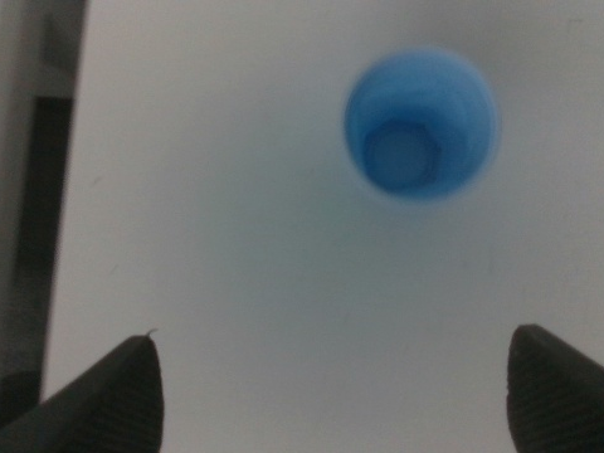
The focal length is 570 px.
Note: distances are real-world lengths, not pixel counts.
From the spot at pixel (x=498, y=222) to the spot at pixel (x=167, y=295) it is 190 mm.
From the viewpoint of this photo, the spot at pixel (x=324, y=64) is 332 mm away.
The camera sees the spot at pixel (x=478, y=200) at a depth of 320 mm.
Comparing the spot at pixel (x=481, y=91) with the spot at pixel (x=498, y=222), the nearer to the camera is the spot at pixel (x=481, y=91).
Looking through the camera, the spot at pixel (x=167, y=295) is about 320 mm away.
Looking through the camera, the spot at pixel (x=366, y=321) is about 315 mm away.
